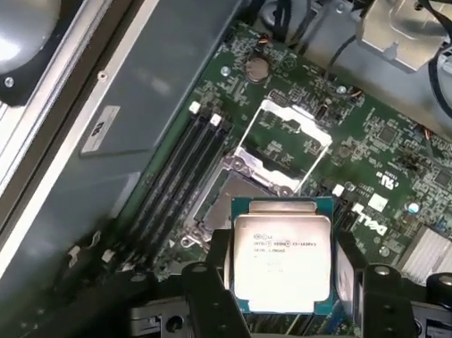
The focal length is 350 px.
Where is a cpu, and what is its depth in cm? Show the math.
Position in the image: (282, 258)
Edges: (281, 312), (282, 198)
Size in the image = √((282 - 281)² + (312 - 198)²) = 114 px
Actual size ≈ 5.0 cm
Depth = focal length × actual size / size in the image = 350 × 5.0 / 114 = 15.4 cm
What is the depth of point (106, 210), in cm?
29.7
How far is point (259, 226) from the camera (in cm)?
15.5
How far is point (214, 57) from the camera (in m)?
0.308
